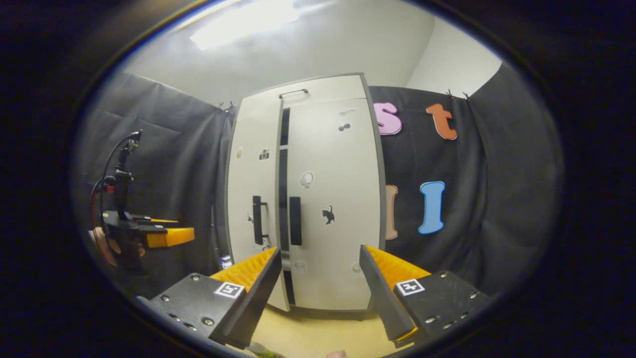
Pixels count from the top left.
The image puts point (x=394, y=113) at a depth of 29 in.
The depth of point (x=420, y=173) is 28 in.
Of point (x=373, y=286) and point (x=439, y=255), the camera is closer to point (x=373, y=286).
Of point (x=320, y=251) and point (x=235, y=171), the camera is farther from point (x=235, y=171).
